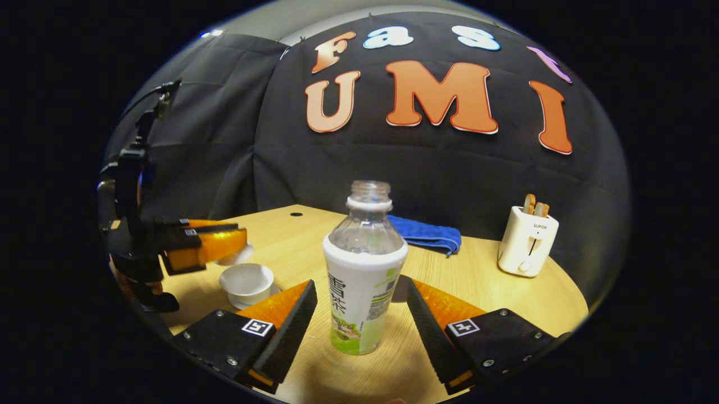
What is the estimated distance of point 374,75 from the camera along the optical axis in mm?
494

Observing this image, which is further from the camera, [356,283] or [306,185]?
[306,185]

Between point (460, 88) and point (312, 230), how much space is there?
2.248ft

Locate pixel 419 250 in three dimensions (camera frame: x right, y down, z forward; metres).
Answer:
(0.153, 0.129, 0.434)

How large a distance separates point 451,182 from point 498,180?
0.489 feet

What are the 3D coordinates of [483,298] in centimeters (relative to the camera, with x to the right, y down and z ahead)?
(22.0, 18.7, 22.5)

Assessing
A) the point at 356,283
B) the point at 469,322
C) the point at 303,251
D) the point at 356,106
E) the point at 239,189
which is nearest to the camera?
the point at 469,322

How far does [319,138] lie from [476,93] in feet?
1.979

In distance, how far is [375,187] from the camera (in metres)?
0.116

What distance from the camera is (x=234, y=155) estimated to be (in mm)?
751

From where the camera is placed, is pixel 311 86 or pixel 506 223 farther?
pixel 311 86

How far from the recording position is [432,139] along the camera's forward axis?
468 mm

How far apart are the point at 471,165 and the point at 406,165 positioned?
0.661 feet

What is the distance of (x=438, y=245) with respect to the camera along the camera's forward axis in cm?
40.9

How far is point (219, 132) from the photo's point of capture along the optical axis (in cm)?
65.0

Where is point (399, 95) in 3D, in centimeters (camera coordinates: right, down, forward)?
(12.6, -41.0, 47.4)

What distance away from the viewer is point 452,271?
324 millimetres

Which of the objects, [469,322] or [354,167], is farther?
[354,167]

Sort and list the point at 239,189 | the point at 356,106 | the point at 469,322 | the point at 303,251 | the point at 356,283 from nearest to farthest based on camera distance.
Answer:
the point at 469,322
the point at 356,283
the point at 303,251
the point at 356,106
the point at 239,189

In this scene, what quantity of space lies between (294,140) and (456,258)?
0.809m

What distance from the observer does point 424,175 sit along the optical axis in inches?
20.11

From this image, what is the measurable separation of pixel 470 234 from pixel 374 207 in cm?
51.4

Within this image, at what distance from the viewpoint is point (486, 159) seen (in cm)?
40.1
